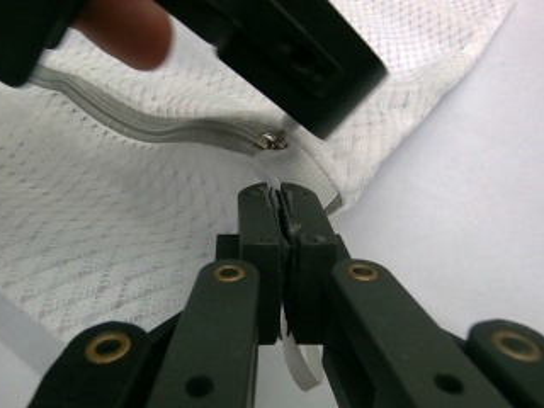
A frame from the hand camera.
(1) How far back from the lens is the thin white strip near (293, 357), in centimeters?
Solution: approx. 9.8 cm
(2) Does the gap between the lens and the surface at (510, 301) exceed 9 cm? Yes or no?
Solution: yes
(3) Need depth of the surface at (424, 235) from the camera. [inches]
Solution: approx. 6.1 in
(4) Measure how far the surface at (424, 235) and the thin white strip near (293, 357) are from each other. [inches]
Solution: approx. 3.3 in
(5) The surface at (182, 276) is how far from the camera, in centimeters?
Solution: approx. 11.9 cm
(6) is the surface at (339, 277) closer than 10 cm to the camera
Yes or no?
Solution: yes
